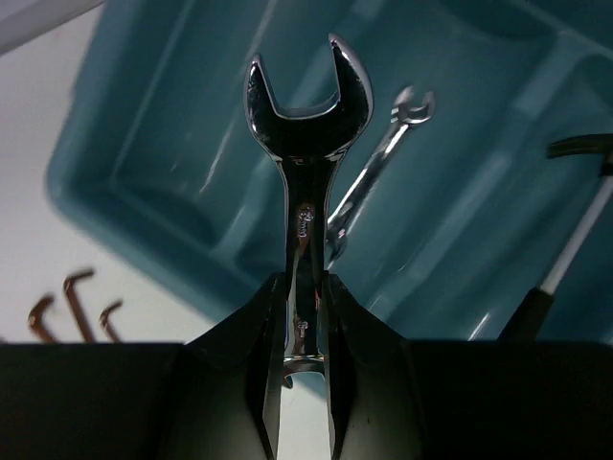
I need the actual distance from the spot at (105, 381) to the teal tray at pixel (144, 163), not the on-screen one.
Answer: 304mm
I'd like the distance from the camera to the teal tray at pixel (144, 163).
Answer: 307mm
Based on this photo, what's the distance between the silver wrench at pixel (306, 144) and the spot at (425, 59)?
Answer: 205mm
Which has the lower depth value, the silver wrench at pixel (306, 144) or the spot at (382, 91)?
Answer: the silver wrench at pixel (306, 144)
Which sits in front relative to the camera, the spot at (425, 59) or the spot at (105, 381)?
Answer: the spot at (105, 381)
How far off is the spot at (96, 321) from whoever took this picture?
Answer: 397mm
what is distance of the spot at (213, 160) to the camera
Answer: 314mm
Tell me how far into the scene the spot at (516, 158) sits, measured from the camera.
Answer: 271mm
